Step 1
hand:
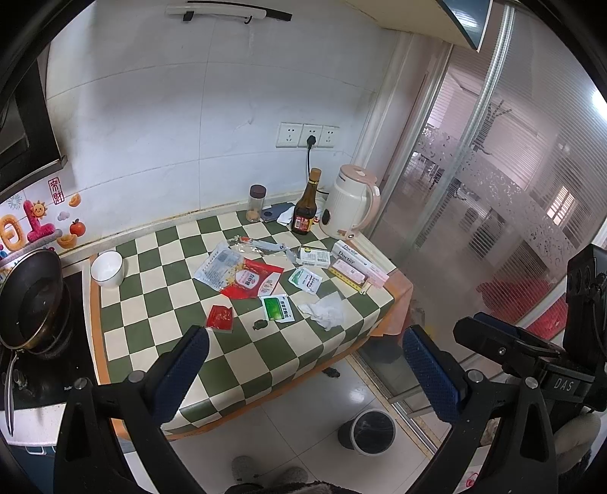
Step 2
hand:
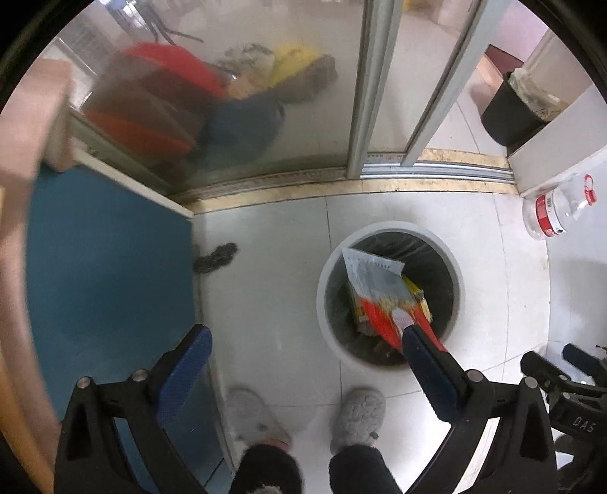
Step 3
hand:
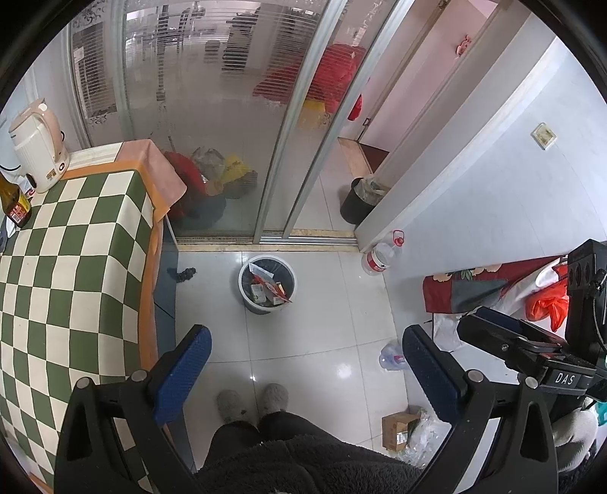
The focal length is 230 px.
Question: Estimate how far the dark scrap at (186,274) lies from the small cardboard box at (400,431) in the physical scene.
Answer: It comes to 1.360 m.

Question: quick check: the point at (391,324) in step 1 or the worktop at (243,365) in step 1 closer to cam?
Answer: The worktop at (243,365) in step 1 is nearer.

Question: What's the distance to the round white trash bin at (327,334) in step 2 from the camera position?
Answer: The round white trash bin at (327,334) in step 2 sits about 0.342 m away.

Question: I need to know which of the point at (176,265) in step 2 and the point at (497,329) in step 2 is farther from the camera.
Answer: The point at (497,329) in step 2 is the more distant one.

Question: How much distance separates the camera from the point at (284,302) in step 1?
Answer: 0.609 m.

